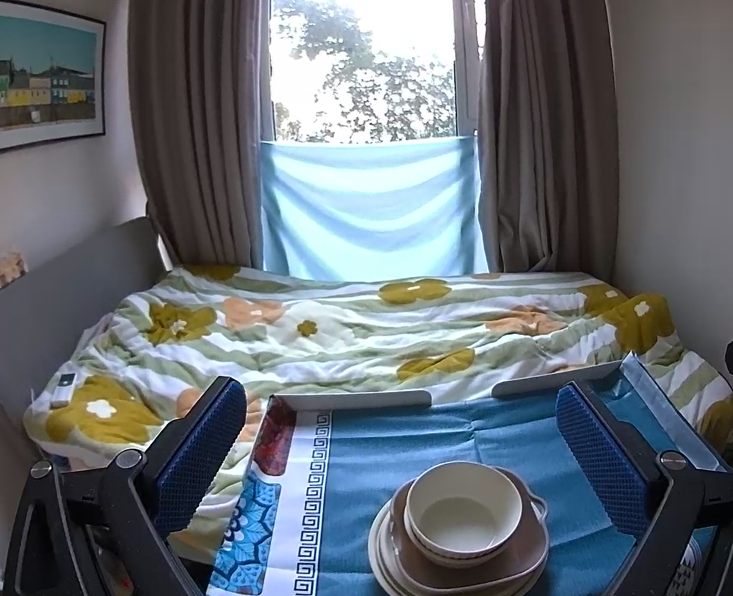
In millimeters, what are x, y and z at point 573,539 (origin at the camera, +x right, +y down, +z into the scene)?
(234, 294, 318)

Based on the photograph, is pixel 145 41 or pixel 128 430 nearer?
pixel 128 430

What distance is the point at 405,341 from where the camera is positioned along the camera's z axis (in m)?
1.11

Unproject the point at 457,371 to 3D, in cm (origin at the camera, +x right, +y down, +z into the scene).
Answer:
(22.7, 18.6, 89.9)

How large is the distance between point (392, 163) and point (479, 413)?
50.56 inches

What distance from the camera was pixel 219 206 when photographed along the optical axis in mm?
1486

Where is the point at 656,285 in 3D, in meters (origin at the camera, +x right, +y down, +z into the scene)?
(1.128, -0.031, 1.122)

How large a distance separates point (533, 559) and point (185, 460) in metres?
0.33

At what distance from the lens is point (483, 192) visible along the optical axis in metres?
1.52

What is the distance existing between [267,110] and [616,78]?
5.159 ft

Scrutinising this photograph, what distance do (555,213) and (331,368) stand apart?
1.12 meters

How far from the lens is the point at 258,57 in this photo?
1.27 meters

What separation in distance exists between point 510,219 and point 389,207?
0.55m

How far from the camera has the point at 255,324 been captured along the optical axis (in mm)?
1223

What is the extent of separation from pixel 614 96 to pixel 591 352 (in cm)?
115.1

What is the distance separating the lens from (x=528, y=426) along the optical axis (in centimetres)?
51.6

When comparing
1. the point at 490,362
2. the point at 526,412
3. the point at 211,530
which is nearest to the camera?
the point at 211,530

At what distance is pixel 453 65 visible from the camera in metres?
1.41

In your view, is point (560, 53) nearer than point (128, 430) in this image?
No

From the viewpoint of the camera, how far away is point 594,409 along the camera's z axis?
8.6 centimetres

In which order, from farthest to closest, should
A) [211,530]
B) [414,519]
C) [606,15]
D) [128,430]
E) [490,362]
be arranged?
[606,15] → [490,362] → [128,430] → [211,530] → [414,519]

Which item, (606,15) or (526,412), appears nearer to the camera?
(526,412)

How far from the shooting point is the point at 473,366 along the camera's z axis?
909mm
